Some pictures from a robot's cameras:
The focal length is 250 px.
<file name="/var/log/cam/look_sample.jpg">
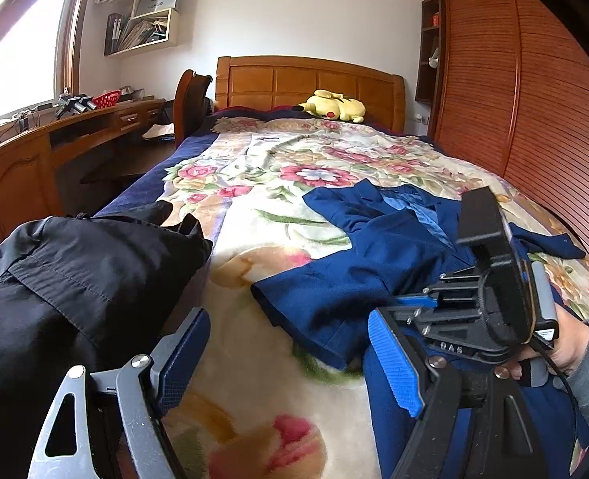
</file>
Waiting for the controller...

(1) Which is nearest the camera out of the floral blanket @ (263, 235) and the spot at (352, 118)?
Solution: floral blanket @ (263, 235)
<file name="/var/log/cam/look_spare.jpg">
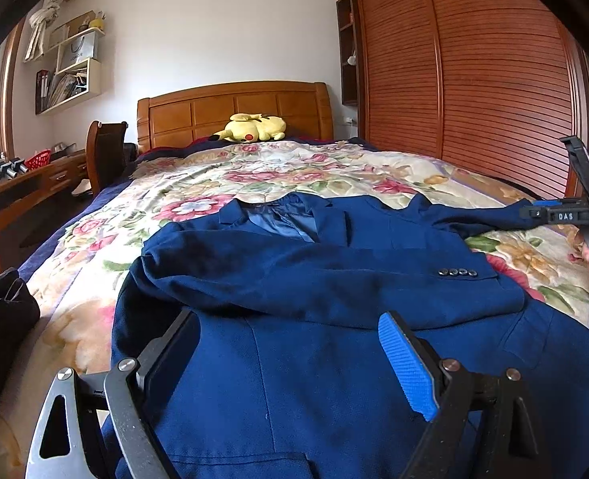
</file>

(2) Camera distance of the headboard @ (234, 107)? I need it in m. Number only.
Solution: 1.51
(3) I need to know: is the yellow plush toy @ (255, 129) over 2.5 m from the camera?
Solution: No.
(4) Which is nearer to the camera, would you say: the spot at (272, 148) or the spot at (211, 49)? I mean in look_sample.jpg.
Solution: spot at (272, 148)
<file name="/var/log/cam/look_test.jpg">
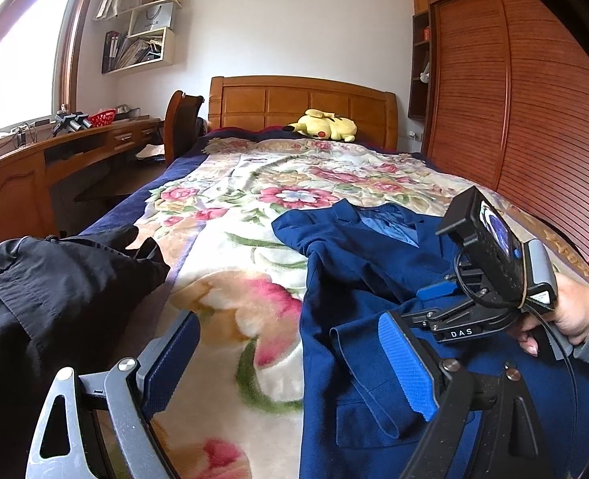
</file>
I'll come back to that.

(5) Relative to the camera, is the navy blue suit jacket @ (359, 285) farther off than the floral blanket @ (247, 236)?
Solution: No.
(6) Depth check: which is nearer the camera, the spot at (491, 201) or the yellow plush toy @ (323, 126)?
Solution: spot at (491, 201)
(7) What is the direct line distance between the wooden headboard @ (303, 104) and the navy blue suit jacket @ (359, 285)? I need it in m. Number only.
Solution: 1.64
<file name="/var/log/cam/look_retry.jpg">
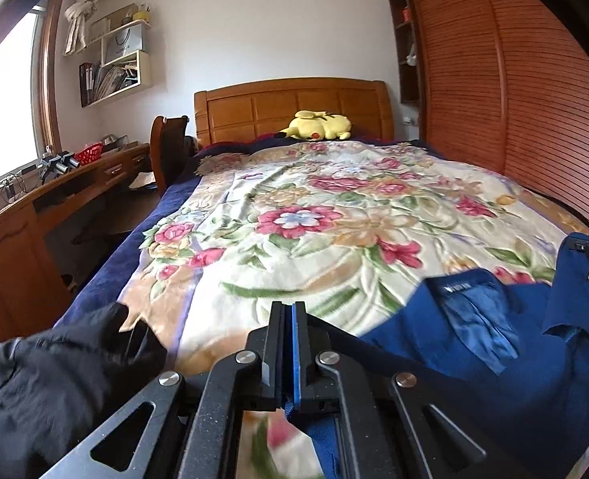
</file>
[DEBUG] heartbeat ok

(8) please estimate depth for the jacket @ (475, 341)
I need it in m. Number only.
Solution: 0.22
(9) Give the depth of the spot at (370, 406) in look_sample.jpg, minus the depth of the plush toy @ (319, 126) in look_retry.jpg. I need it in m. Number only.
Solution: -1.25
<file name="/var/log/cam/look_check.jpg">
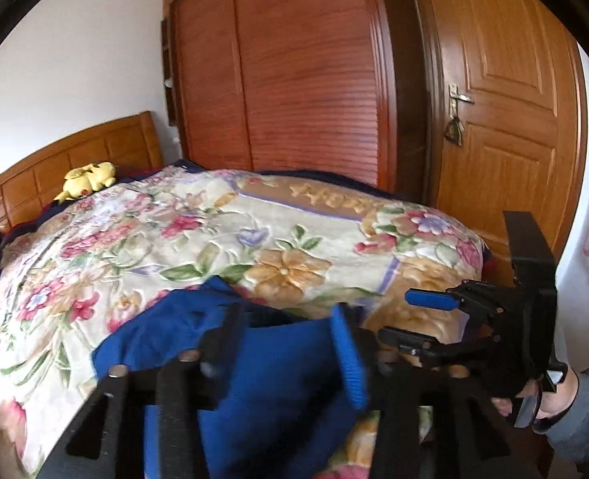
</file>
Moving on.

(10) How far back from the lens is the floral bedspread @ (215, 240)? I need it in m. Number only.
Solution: 0.58
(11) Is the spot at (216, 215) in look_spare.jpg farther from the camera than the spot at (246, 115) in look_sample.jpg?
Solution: No.
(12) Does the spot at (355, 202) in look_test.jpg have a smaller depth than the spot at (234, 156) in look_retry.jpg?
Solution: Yes.
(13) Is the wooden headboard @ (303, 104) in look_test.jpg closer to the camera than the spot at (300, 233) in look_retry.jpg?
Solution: No.
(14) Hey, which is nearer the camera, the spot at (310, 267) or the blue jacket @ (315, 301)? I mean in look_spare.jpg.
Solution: blue jacket @ (315, 301)
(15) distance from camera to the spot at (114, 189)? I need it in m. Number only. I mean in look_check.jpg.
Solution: 1.18
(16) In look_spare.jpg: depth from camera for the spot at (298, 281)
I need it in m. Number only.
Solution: 0.24
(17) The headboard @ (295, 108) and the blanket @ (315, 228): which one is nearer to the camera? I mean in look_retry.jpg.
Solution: blanket
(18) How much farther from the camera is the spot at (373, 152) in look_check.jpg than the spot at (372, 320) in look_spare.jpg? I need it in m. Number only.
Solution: 0.55
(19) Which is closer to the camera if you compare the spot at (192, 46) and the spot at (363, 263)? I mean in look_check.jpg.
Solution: spot at (363, 263)
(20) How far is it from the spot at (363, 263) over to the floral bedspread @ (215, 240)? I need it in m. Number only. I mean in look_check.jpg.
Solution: 0.35
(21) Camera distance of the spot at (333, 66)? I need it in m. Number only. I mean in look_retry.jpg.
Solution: 1.49
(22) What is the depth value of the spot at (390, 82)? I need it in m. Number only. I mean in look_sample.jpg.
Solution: 1.52
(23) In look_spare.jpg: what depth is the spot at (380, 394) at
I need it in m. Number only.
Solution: 0.14
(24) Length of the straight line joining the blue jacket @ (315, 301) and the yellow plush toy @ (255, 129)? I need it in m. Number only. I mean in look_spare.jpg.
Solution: 1.42
